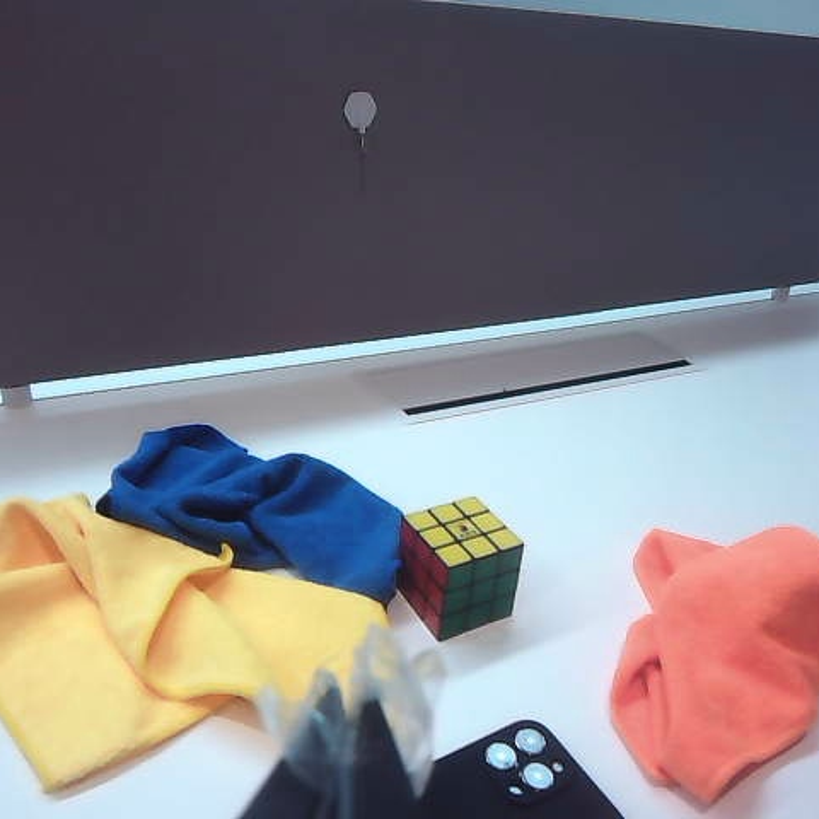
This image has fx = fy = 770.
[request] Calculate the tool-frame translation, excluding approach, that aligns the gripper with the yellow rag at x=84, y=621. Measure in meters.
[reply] It's 0.192 m to the left and 0.250 m down in the gripper's frame.
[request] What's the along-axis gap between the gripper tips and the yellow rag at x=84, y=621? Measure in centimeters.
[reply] 27.4 cm or so.
